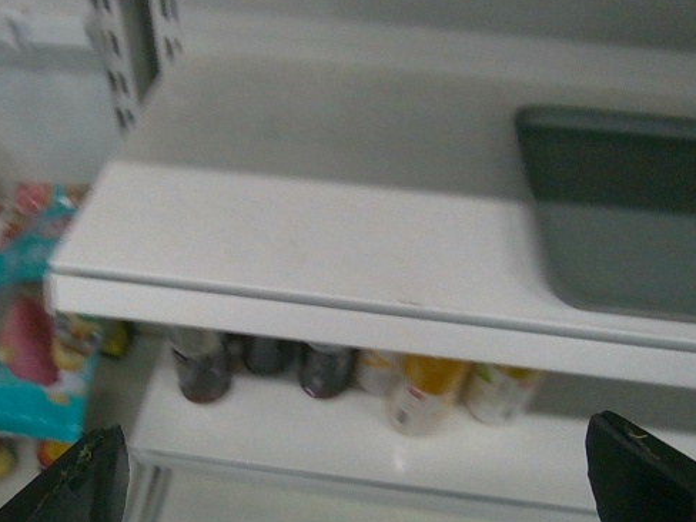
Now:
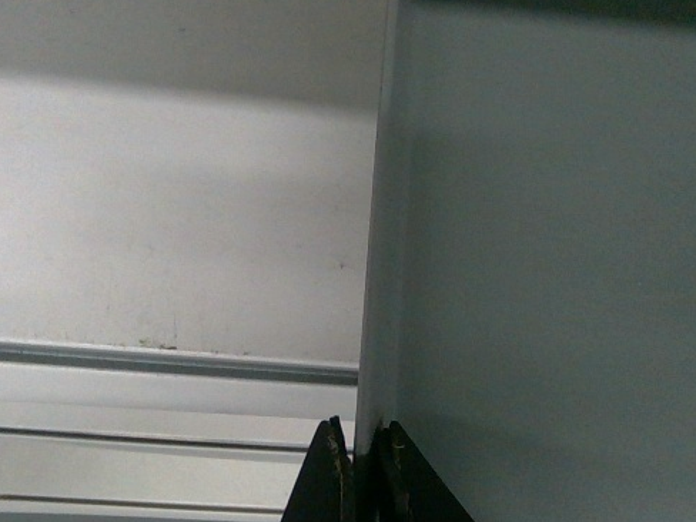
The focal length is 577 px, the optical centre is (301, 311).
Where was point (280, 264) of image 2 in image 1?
[472, 269]
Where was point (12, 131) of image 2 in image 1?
[316, 203]
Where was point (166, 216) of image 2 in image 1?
[405, 244]
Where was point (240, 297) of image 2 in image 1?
[452, 283]
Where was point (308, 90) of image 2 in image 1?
[477, 187]
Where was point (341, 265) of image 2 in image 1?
[507, 271]
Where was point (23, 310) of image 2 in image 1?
[334, 284]
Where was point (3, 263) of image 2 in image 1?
[320, 262]
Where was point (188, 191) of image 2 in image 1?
[416, 233]
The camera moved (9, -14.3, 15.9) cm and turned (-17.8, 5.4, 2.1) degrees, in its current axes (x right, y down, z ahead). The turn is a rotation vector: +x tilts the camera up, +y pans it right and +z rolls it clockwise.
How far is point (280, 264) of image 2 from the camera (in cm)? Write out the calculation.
Same point in image 1: (472, 269)
Lens distortion: small
Without the rotation = (472, 269) rotated by (17.8, -5.4, -2.1) degrees = (419, 76)
Parallax in y = 76 − 264 = -188 px
Pixels from centre = 76 − 311 = -235 px
Depth = (focal length × move down − pixels from centre × move ahead) ÷ parallax = (577 × (-14.3) − (-235) × 15.9) ÷ (-188) = (-8251.1 − (-3736.5)) ÷ (-188) = -4514.6 ÷ (-188) = 24.0 cm
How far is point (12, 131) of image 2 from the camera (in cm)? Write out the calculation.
Same point in image 1: (316, 203)
Lens distortion: small
Without the rotation = (316, 203) rotated by (17.8, -5.4, -2.1) degrees = (252, -1)
Parallax in x = 252 − 12 = 240 px
Pixels from centre = 252 − 301 = -49 px
Depth = (focal length × move right − pixels from centre × move ahead) ÷ parallax = (577 × 9 − (-49) × 15.9) ÷ 240 = (5193 − (-779.1)) ÷ 240 = 5972.1 ÷ 240 = 24.9 cm
